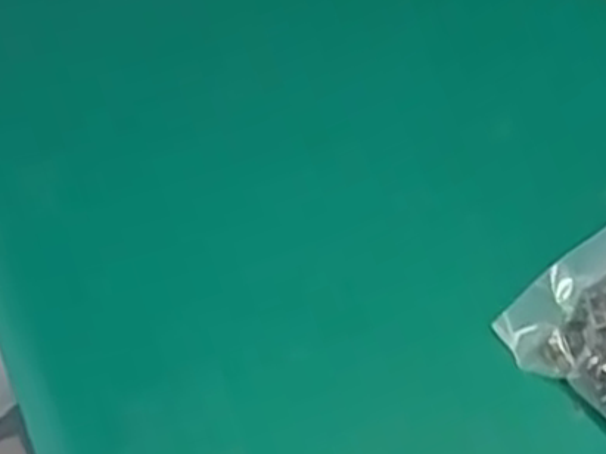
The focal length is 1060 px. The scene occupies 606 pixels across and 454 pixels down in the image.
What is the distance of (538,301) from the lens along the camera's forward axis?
14.48 inches

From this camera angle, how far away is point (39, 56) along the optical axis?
0.931m

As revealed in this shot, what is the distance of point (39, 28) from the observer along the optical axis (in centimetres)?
90.1

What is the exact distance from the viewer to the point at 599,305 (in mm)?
349
